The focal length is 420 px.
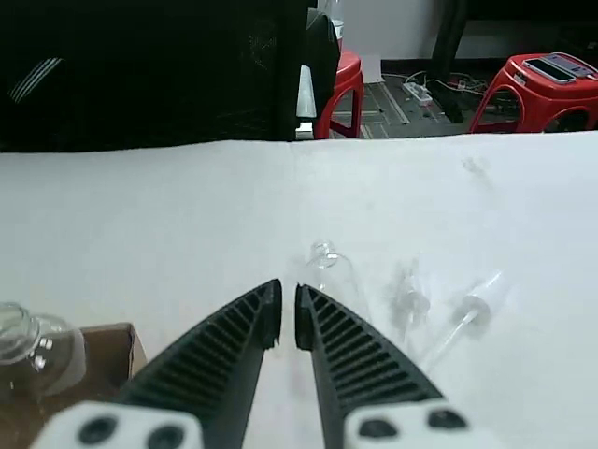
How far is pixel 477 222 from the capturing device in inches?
14.90

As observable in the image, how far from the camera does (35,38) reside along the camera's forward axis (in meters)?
0.45

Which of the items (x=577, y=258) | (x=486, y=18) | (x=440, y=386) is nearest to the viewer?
(x=440, y=386)

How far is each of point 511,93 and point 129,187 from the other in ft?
4.26

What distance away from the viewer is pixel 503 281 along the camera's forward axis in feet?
1.10

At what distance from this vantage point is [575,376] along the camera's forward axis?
0.934ft

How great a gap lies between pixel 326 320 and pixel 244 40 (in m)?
0.45

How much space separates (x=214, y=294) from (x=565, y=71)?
135.1 centimetres

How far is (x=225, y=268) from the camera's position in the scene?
326 millimetres

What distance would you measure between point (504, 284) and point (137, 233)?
296 mm

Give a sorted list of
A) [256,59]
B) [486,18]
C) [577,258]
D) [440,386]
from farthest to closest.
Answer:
[486,18] → [256,59] → [577,258] → [440,386]

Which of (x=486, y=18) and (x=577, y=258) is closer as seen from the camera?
(x=577, y=258)

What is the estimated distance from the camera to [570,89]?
1182mm

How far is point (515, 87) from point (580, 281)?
112.1 centimetres

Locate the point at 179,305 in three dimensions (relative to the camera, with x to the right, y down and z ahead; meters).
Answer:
(-0.091, 0.058, 0.302)

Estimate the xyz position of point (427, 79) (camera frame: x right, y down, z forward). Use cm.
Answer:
(53.6, -65.2, 188.8)

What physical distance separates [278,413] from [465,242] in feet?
0.69

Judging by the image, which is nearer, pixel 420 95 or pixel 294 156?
pixel 294 156

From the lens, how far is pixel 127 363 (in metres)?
0.24

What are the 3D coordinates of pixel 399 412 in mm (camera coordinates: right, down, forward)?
(17, 34, 76)

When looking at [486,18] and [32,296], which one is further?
[486,18]

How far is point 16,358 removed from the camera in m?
0.17

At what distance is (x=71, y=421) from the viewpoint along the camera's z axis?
7.2cm
